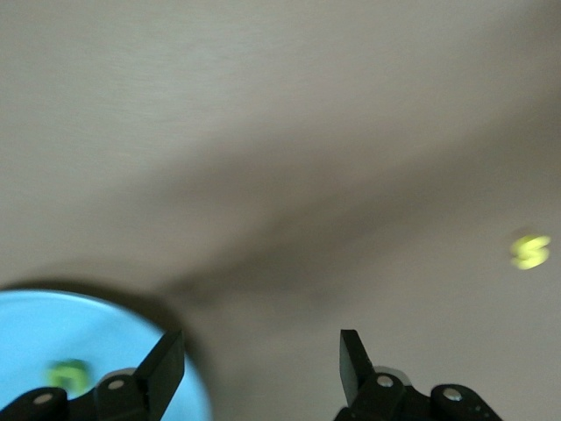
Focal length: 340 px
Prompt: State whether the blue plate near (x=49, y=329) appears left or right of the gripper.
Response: left

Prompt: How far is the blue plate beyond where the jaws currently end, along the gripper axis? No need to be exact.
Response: approx. 47 mm

